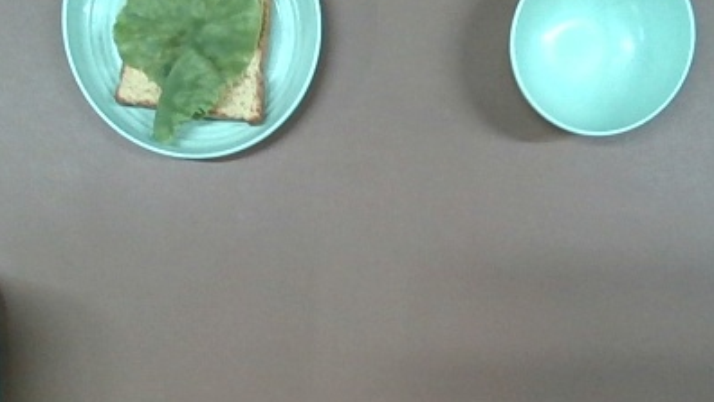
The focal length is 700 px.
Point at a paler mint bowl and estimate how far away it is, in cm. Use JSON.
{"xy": [603, 36], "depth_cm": 54.6}
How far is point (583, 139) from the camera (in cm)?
57.1
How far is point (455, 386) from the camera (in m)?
0.61
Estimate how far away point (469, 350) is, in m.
0.60
